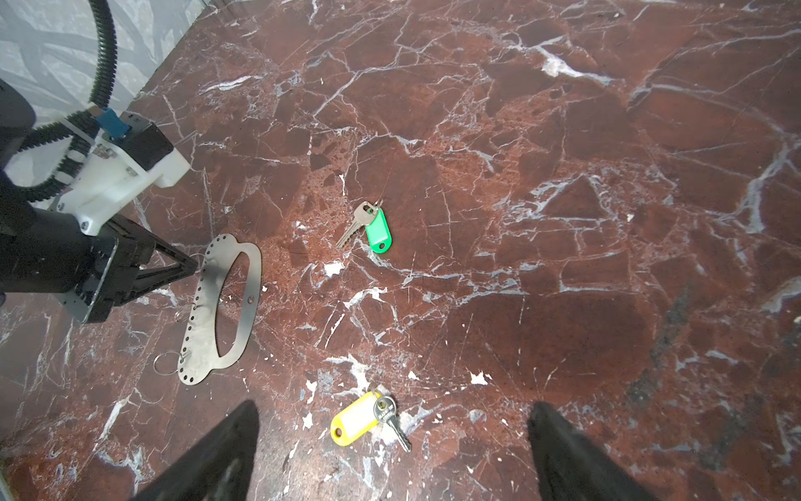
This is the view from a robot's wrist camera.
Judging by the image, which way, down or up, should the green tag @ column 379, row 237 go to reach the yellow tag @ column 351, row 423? down
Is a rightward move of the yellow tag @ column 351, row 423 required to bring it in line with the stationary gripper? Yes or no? Yes.
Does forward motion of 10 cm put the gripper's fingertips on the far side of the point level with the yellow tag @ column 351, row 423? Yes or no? Yes.
